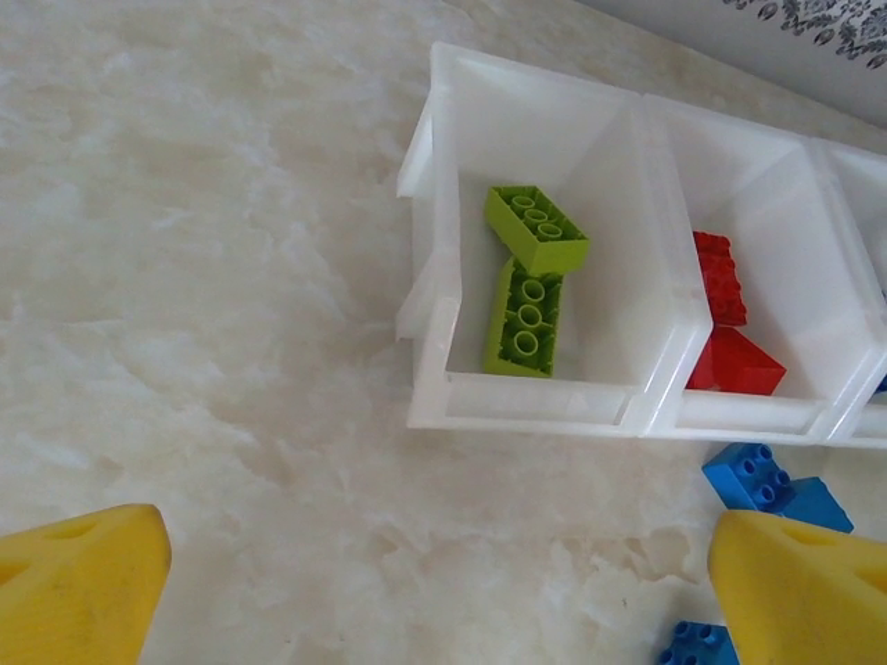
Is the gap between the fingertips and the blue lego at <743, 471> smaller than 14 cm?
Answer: nope
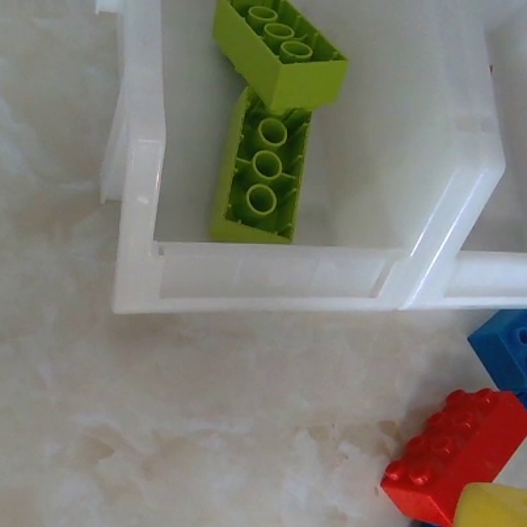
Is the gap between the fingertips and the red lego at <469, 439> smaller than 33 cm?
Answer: yep
